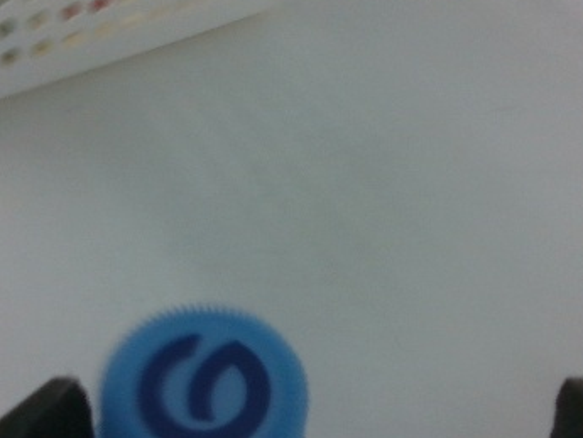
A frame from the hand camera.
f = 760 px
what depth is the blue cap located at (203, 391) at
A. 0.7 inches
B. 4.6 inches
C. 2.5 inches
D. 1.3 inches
B
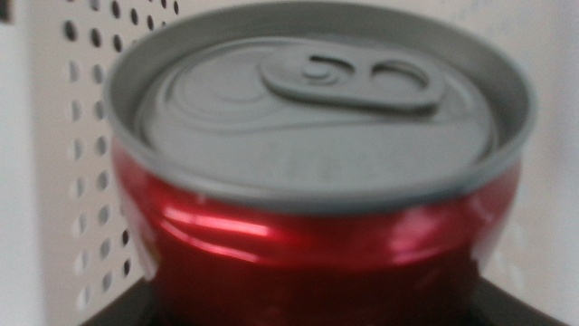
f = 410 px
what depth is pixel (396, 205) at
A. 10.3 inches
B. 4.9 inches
A
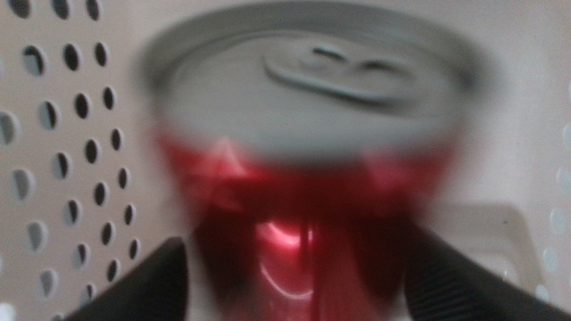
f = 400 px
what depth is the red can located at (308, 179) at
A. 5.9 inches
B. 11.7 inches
A
